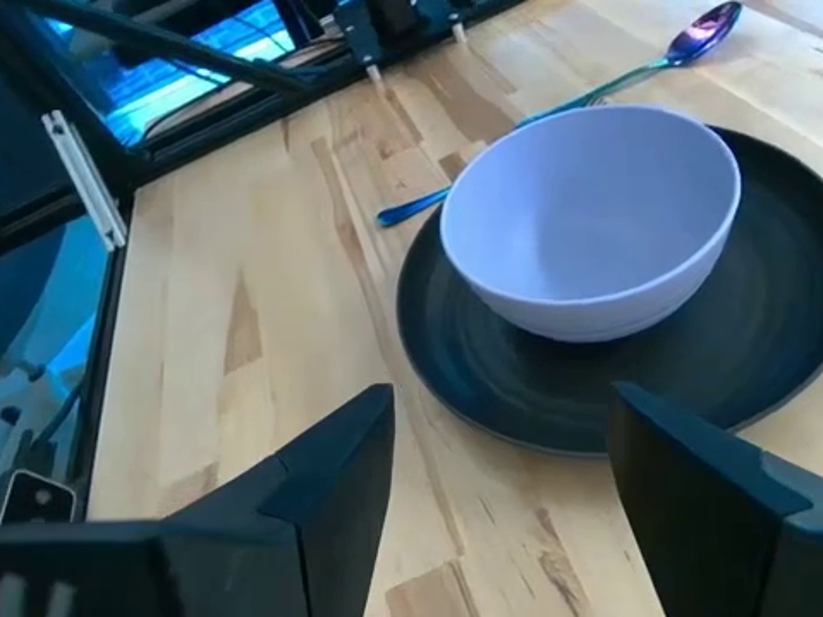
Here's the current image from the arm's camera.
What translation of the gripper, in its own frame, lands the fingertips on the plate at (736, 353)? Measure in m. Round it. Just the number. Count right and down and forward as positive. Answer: (0.14, 0.07, 0.17)
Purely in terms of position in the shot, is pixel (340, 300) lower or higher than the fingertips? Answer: higher
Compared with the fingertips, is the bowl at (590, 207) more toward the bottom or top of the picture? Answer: top
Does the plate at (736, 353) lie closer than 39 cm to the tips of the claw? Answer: yes
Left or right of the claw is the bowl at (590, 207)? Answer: right
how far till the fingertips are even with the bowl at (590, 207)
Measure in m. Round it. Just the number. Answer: 0.26
